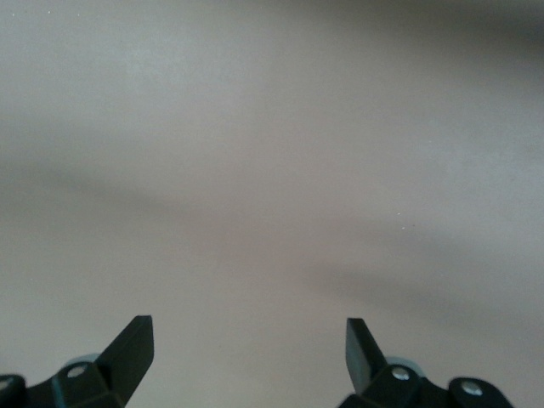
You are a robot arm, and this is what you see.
> If you measured from the camera, would pixel x=50, y=317 or pixel x=439, y=189 be closer? Return JSON.
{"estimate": "pixel x=439, y=189"}
> Find the depth of pixel x=153, y=386. Report lengths in centimetres. Return JSON.
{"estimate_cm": 58.1}
> How far from pixel x=408, y=273 is pixel x=223, y=210 in centimetres? Return JSON.
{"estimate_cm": 30.1}
> How far does the camera sit from pixel x=7, y=265 in centimetres? Return JSON.
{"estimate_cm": 56.0}
> Tell me how far it is between pixel x=50, y=317 and pixel x=7, y=265. Report lengths in centimetres. Return JSON.
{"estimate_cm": 11.5}
